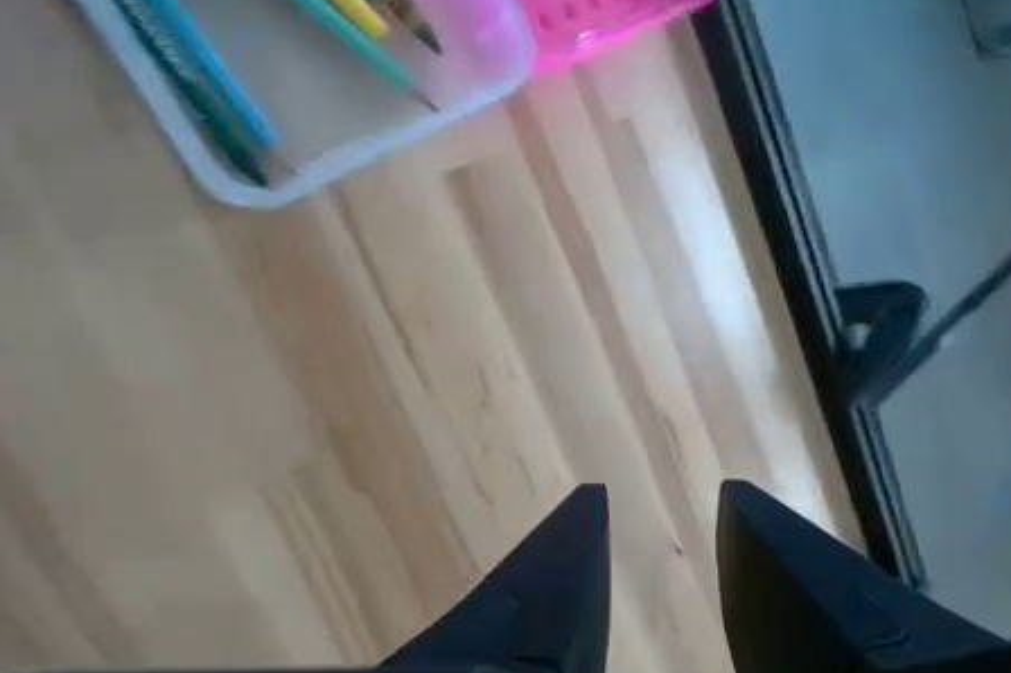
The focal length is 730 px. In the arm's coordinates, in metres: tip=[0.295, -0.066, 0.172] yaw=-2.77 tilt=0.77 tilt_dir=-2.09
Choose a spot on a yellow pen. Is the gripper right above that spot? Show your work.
Yellow pen: at (362, 14)
Where the gripper would land: (299, 478)
Error right in the picture ~ 0.010 m
Error up in the picture ~ 0.169 m
Picture right, in the arm's axes = (cos(yaw), sin(yaw)) = (cos(-2.77), sin(-2.77)) = (-0.932, -0.363)
Picture up, in the arm's axes = (-sin(yaw), cos(yaw)) = (0.363, -0.932)
Move = error right * picture right + error up * picture up = 0.010 * (-0.932, -0.363) + 0.169 * (0.363, -0.932) = (0.052, -0.161) m
Goal = tip + move = (0.295, -0.066) + (0.052, -0.161) = (0.347, -0.227) m
Length of the move = sqrt(0.052**2 + (-0.161)**2) = 0.169 m
Lined up (within 0.02 m)? 0.169 >= 0.02, so no
